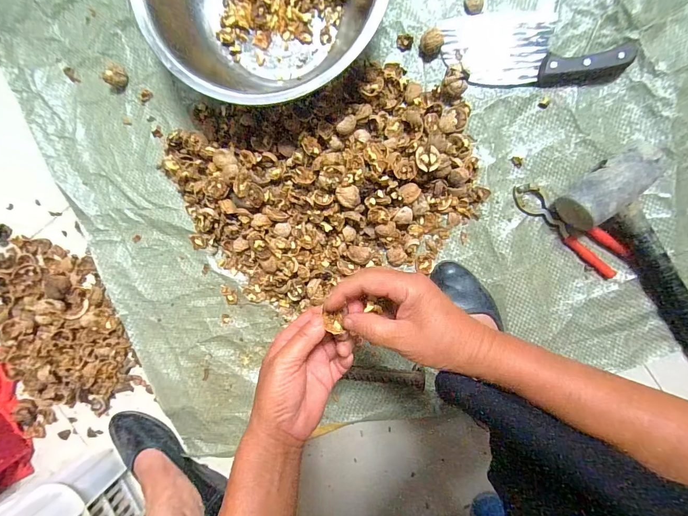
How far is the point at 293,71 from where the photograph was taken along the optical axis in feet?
1.63

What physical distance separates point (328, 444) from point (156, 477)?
250 millimetres

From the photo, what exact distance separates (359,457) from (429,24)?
0.65 metres

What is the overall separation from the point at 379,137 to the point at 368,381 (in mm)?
358

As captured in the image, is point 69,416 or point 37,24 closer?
point 37,24

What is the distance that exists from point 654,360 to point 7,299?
98.6 centimetres

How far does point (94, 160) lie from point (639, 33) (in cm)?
79.1

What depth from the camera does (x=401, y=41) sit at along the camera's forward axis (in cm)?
47.3

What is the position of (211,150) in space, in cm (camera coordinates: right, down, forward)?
(-18.8, -15.3, 48.6)

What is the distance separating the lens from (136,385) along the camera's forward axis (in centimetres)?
56.0

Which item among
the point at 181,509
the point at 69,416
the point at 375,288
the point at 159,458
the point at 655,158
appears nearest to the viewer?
the point at 375,288

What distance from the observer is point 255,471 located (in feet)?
0.87

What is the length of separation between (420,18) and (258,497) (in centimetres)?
58.7

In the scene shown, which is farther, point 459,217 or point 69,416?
point 69,416

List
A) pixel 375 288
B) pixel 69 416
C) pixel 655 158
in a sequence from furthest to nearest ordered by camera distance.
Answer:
pixel 69 416
pixel 655 158
pixel 375 288

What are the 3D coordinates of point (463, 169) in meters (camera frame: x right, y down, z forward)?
(0.161, -0.119, 0.458)

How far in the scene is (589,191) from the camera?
41.4 cm

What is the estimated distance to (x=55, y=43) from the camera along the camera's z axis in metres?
0.52

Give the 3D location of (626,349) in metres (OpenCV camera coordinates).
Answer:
(0.401, 0.129, 0.482)

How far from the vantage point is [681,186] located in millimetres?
455

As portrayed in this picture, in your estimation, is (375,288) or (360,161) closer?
(375,288)

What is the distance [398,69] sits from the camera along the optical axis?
479 millimetres

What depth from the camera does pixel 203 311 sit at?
537 mm
